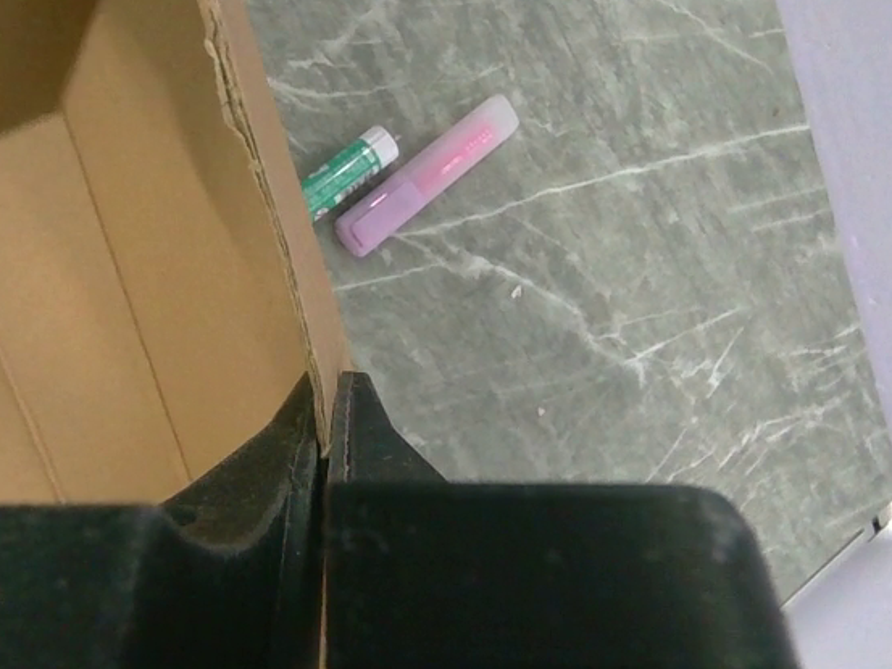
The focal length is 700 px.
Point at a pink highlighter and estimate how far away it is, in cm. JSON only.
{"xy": [487, 124], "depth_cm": 37.2}
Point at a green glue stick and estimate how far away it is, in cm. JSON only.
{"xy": [375, 152], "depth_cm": 34.7}
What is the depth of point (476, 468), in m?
0.416
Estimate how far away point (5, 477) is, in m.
0.307
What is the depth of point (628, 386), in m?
0.450
